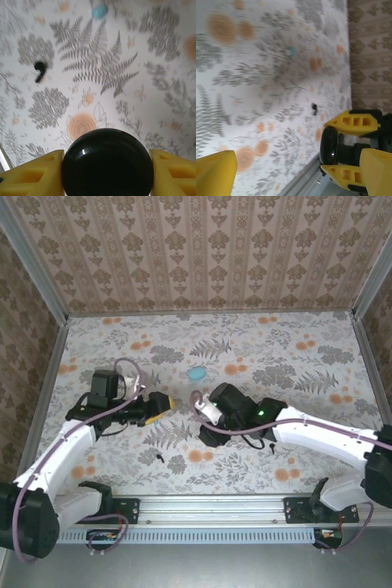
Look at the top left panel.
From the lens, pixel (95,25) is about 24.2 cm away.
The camera is separated from the round glossy black charging case at (107,163) by 7.5 cm.
distance from pixel (109,16) to the round glossy black charging case at (107,163) is roughly 22.7 cm
In this image, the depth of pixel (155,129) is roughly 20.5 cm.
Pixel (9,110) appears at a camera distance of 24.4 cm.
Given pixel (67,155) and pixel (109,16), the farther one from the lens is pixel (109,16).
Looking through the camera, pixel (33,23) is about 26.0 cm away.
The Euclidean distance from pixel (9,110) to pixel (67,155) measures 20.2 cm.
